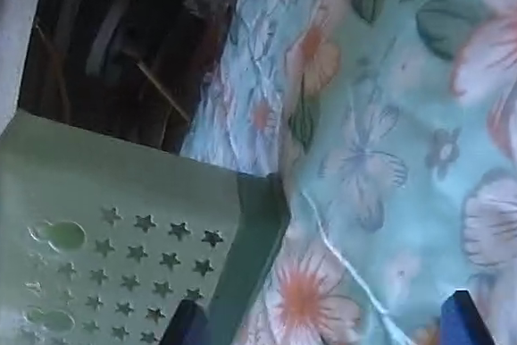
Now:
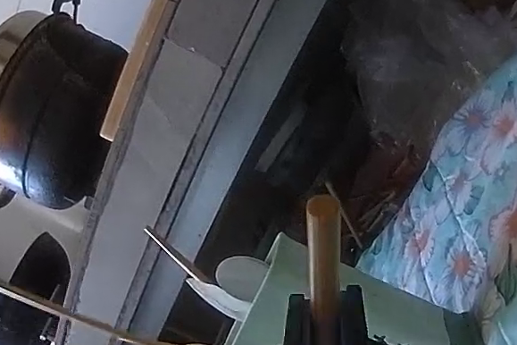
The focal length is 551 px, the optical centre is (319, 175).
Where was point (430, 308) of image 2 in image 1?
[227, 176]
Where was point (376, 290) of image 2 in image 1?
[135, 159]
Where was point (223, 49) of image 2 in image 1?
out of view
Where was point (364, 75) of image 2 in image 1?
out of view
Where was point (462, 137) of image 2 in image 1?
out of view
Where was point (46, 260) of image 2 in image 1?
out of view
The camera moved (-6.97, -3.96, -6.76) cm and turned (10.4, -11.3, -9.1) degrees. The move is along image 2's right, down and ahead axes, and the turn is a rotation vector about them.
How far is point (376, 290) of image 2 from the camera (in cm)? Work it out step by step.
Match in image 1: (135, 159)
Lens distortion: too large to triangulate
Depth ≈ 31.6 cm
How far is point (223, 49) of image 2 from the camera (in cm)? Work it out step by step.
Match in image 1: out of view, so can't triangulate
Depth ≈ 40.9 cm
